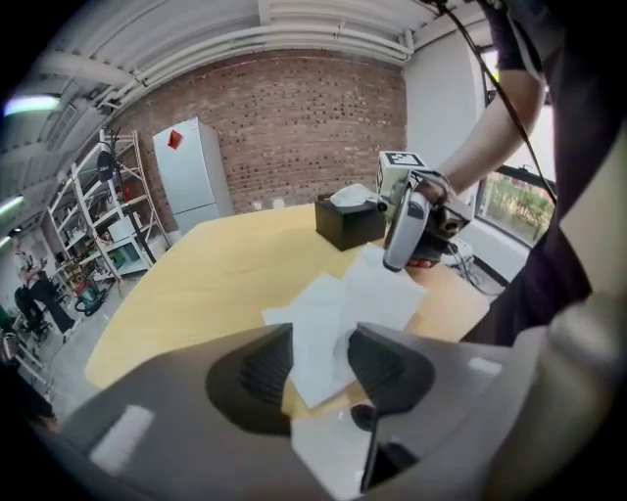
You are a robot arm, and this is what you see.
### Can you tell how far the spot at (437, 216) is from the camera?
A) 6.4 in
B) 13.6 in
A)

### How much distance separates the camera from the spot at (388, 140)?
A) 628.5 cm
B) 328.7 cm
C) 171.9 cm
C)

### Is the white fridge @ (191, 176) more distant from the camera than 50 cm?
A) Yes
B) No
A)

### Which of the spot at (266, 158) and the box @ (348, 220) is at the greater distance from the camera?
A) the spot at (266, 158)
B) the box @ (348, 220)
A)

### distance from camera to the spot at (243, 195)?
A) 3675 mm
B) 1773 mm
B)

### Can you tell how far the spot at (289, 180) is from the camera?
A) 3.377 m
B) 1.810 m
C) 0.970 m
B)

